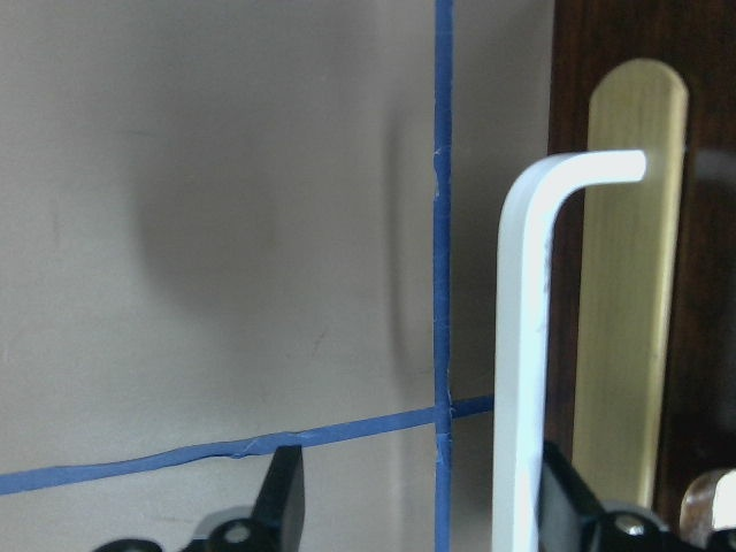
Between pixel x=588, y=309 and the white bar handle at x=523, y=346, the nearer to the camera turns out to be the white bar handle at x=523, y=346.
Judging by eye, pixel x=430, y=209 is 28.1 cm from the camera.
The camera sees pixel x=377, y=170 at a depth of 26.9 cm.
